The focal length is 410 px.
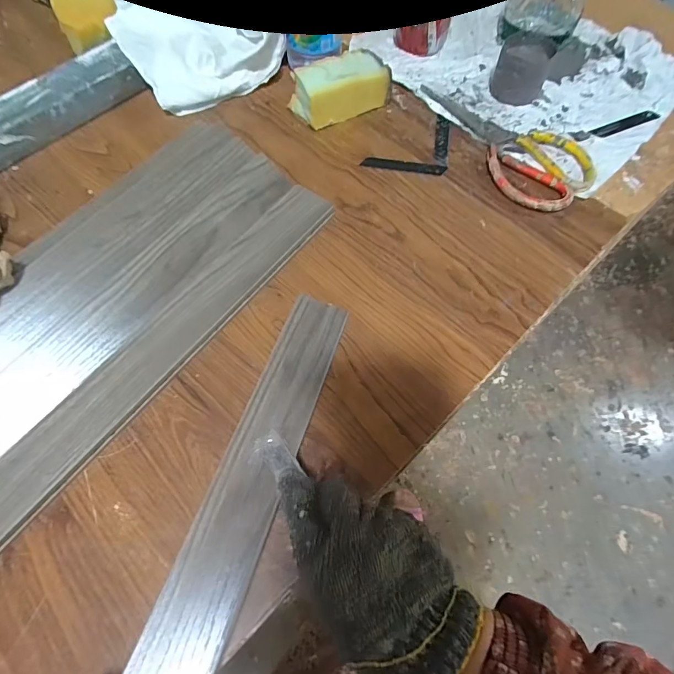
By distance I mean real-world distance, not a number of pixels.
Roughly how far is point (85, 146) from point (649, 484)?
60.66 inches

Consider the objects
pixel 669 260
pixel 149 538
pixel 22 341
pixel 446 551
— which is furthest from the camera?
pixel 669 260

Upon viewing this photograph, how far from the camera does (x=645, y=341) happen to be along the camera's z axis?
1403 mm

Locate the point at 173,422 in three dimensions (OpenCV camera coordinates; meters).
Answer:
(-0.139, 0.072, 0.349)

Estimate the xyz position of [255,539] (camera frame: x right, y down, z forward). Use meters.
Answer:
(-0.056, 0.138, 0.281)

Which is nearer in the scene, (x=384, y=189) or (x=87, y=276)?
(x=87, y=276)

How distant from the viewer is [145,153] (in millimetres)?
492

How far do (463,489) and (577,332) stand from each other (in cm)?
68.7

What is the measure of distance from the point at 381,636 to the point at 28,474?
0.285 metres

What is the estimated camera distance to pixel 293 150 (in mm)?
497

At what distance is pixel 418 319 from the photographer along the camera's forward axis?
1.302 feet

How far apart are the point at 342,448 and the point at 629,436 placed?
1277mm

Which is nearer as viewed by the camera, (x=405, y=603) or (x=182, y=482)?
(x=405, y=603)

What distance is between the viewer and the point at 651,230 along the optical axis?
5.389ft

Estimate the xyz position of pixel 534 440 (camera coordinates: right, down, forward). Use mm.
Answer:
(585, 307, 1217)

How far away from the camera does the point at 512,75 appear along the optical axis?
519 millimetres

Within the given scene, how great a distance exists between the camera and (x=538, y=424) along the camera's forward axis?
1.247 meters

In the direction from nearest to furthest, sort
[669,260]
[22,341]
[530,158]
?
[22,341], [530,158], [669,260]

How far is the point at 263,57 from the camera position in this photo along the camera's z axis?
529 millimetres

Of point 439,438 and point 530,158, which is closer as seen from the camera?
point 530,158

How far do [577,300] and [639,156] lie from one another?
1.051 metres

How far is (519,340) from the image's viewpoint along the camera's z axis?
1.278 ft

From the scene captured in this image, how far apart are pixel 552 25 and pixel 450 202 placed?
1.176ft
